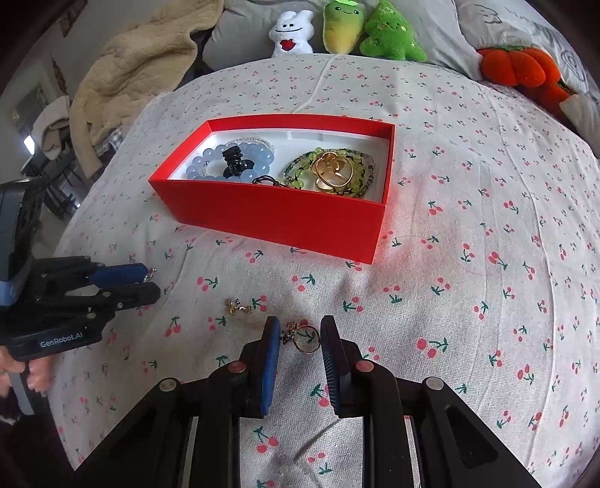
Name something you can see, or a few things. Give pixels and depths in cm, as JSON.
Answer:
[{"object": "cherry-print sheet", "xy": [469, 263], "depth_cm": 13.0}, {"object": "red box", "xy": [285, 214], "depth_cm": 13.3}]

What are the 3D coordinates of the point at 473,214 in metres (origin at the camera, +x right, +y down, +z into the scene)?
(0.144, -0.041, 0.152)

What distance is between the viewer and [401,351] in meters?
0.114

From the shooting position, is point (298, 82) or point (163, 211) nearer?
point (163, 211)

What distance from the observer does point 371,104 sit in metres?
0.249

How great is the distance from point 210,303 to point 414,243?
0.487ft

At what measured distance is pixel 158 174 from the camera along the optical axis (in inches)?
6.11

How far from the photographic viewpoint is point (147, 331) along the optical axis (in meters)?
0.142

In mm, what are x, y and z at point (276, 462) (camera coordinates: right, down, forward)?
(-13, 105, 89)

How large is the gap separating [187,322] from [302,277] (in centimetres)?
8.6

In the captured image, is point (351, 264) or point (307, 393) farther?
point (351, 264)

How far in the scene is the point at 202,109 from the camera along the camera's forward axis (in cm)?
34.9

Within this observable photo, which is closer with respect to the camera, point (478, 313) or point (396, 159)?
point (478, 313)

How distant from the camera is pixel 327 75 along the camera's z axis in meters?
0.291

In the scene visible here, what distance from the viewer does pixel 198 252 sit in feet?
0.559

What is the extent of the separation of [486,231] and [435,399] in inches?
5.93

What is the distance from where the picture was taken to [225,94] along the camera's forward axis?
34.0cm

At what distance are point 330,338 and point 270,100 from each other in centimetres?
37.0
